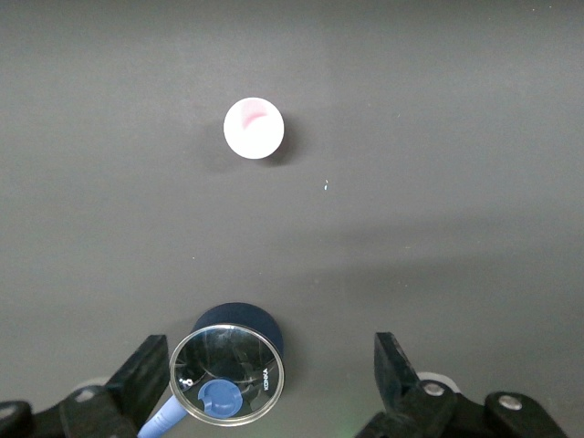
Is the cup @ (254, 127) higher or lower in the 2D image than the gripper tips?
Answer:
higher
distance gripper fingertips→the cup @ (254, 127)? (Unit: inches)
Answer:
roughly 15.7 inches
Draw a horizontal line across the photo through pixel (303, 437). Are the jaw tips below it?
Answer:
no
